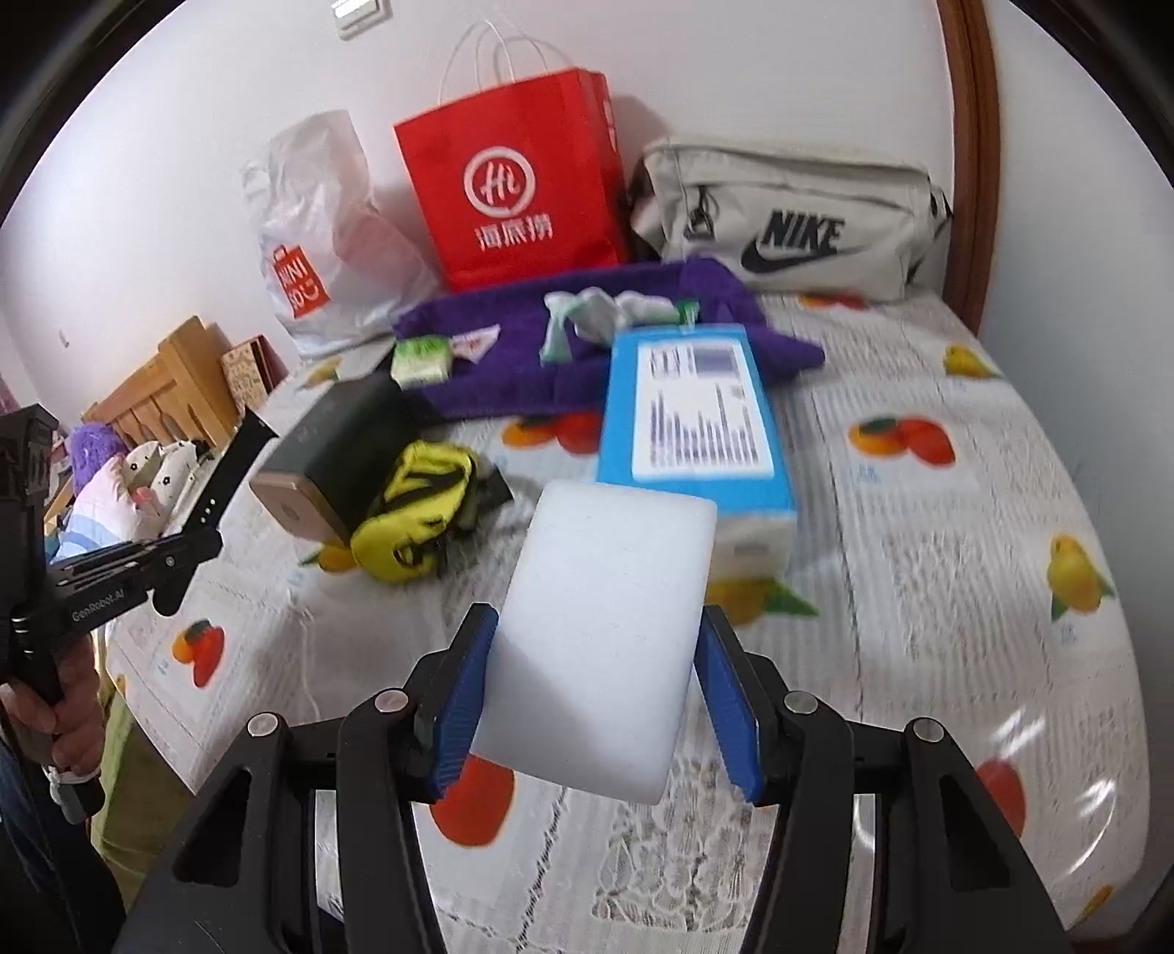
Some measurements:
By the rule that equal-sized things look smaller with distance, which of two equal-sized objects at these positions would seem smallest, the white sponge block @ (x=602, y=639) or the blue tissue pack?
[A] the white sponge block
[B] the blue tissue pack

B

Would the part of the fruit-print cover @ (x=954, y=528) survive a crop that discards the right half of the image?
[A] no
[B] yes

A

